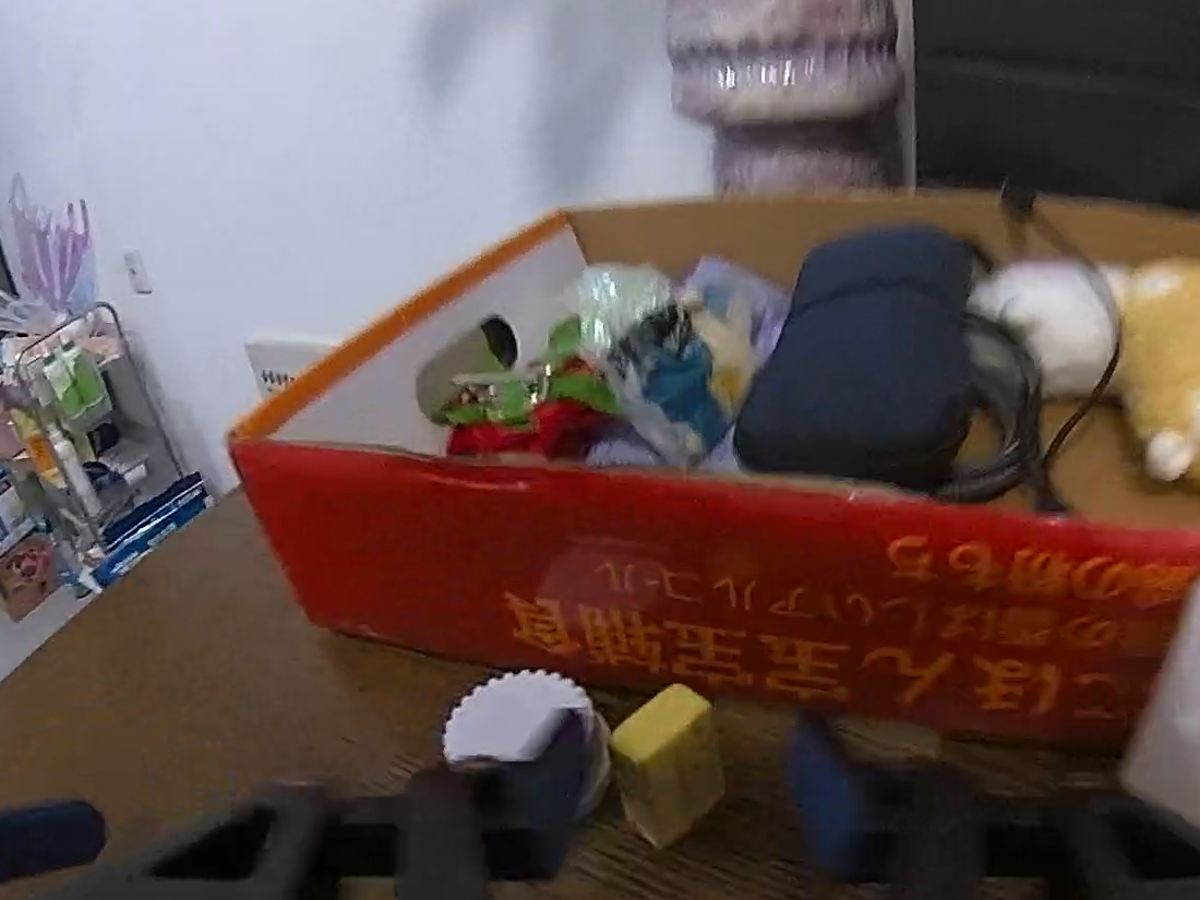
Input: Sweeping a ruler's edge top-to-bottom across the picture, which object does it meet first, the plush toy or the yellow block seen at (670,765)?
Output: the plush toy
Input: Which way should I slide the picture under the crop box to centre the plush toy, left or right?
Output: left
